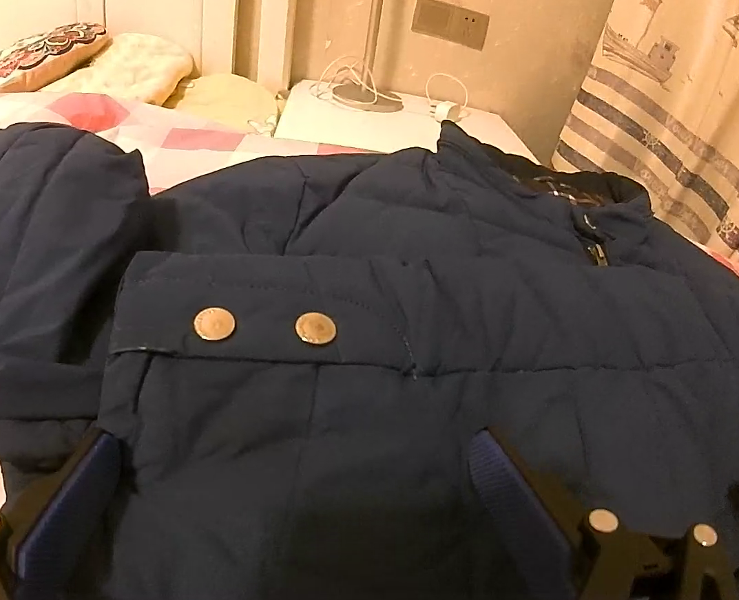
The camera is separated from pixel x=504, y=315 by 162 millimetres.
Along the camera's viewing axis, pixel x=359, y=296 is 146 millimetres out.
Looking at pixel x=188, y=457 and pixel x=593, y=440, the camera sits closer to pixel x=188, y=457.
